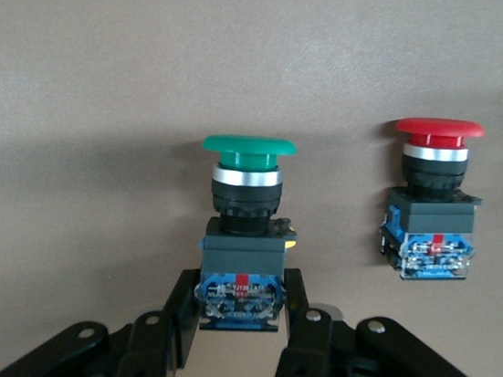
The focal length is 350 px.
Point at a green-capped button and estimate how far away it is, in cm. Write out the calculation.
Location: (245, 153)
Endpoints: (220, 153), (295, 153)
Span in pixels = 295 - 220 = 75 px
Physical span ~ 2.9 cm
Distance from the camera = focal length * physical span / span in pixels = 350 * 2.9 / 75 = 13.5 cm
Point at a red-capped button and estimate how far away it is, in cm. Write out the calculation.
Location: (429, 132)
Endpoints: (440, 119), (440, 148)
Span in pixels = 148 - 119 = 29 px
Physical span ~ 1.3 cm
Distance from the camera = focal length * physical span / span in pixels = 350 * 1.3 / 29 = 15.7 cm
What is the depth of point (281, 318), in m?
0.194
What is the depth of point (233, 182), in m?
0.132
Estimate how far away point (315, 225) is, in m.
0.190
